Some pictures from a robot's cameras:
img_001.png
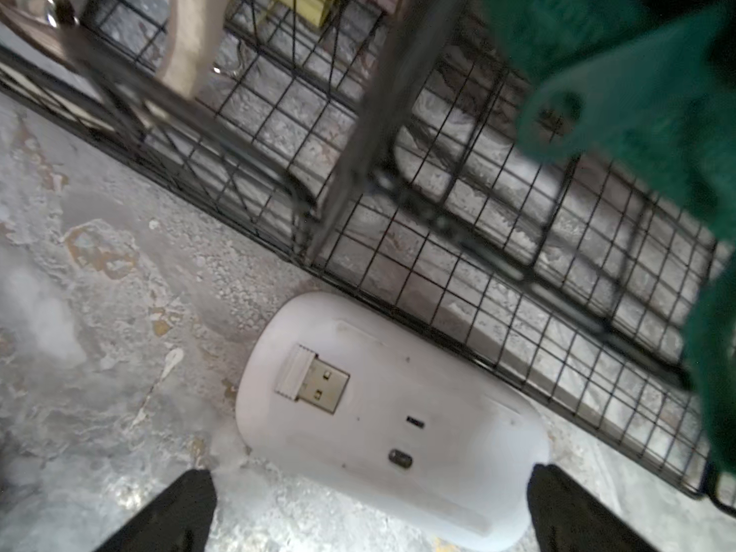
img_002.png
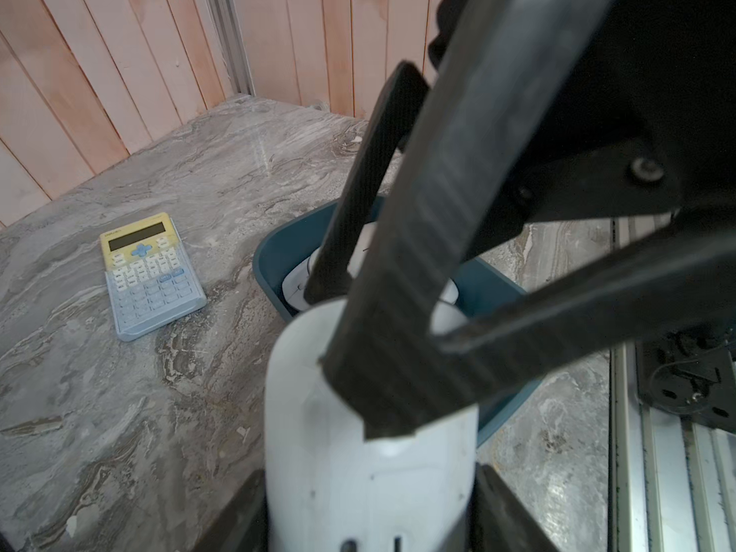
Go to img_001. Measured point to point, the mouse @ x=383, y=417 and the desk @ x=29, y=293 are one hundred sixteen millimetres apart.
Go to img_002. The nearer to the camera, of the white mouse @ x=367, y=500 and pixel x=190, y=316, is the white mouse @ x=367, y=500.
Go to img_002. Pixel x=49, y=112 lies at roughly four hundred sixty-nine millimetres from the camera.
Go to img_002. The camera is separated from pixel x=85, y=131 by five hundred twelve millimetres.
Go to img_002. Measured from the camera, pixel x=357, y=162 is one hundred seven millimetres away.
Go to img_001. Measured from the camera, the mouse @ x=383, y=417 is one hundred three millimetres away.
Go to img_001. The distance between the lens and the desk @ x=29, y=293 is one hundred six millimetres.
